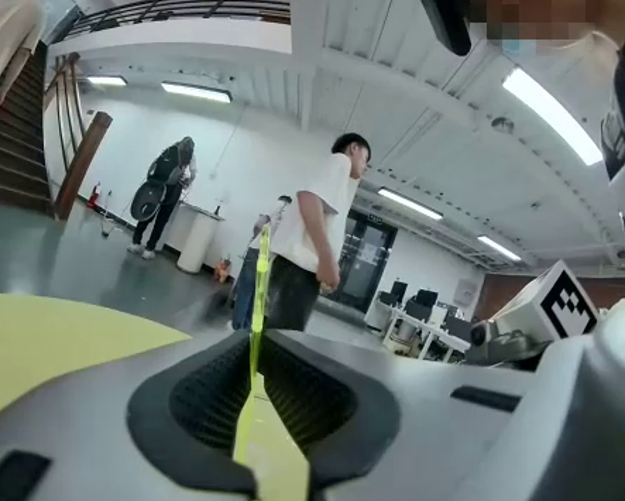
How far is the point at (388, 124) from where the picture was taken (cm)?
233

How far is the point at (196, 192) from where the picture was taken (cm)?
254

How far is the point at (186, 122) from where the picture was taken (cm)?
254

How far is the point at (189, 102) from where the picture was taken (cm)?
254

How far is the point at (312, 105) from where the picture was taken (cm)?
233

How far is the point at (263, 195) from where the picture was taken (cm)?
263

